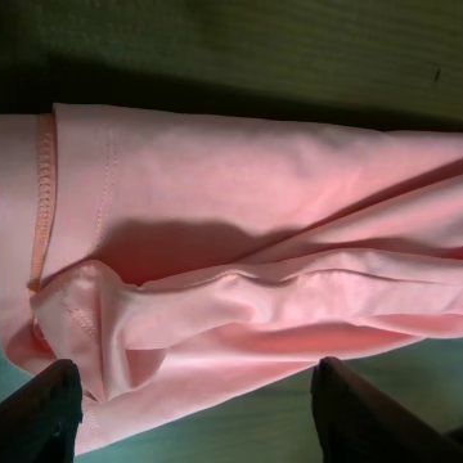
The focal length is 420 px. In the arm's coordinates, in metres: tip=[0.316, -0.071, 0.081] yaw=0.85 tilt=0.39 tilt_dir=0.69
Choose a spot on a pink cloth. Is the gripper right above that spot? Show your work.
Pink cloth: pixel (255, 246)
Where the gripper would land: (122, 233)
Offset right in the image ≈ 0.060 m
Offset up in the image ≈ -0.021 m
Image right, in the arm's axes = (cos(yaw), sin(yaw)) = (cos(0.85), sin(0.85)) = (0.660, 0.751)
Image up, in the arm's axes = (-sin(yaw), cos(yaw)) = (-0.751, 0.660)
Move = offset right × image right + offset up × image up = 0.060 × (0.660, 0.751) + (-0.021) × (-0.751, 0.660) = (0.055, 0.031) m
New position = tip + move = (0.316, -0.071) + (0.055, 0.031) = (0.371, -0.040) m
Length of the move = √(0.055² + 0.031²) = 0.063 m
Lined up (within 0.02 m)? 0.063 ≥ 0.02, so no
